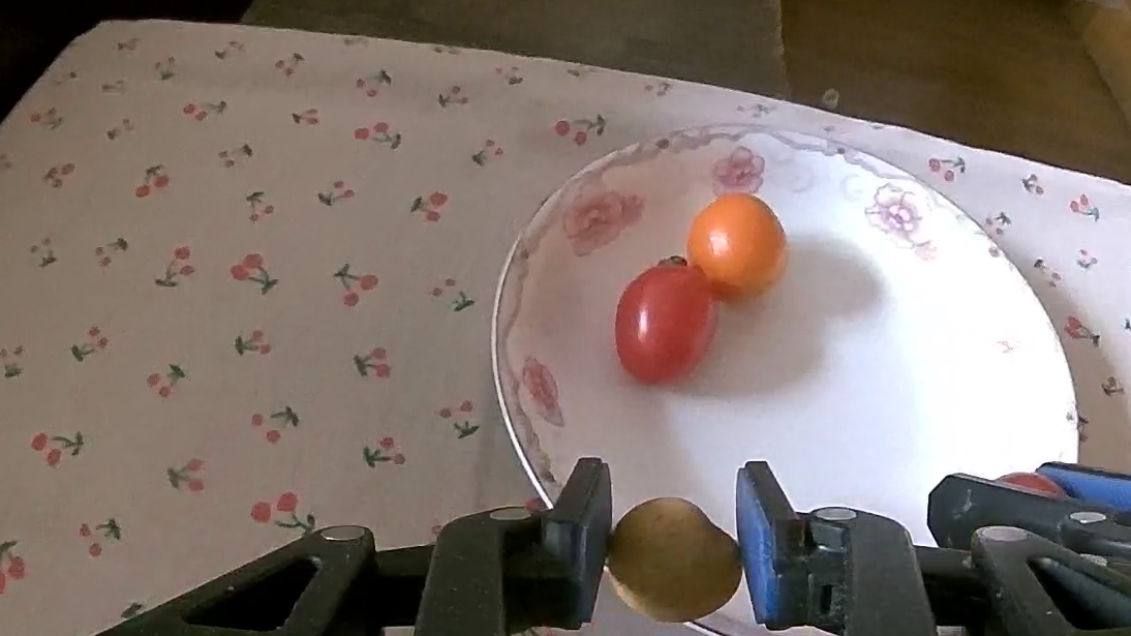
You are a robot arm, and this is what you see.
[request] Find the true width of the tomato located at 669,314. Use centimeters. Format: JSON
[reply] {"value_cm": 3.0}
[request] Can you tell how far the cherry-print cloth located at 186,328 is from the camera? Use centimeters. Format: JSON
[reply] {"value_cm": 21.6}
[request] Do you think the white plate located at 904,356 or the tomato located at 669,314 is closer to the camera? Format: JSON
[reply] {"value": "tomato"}
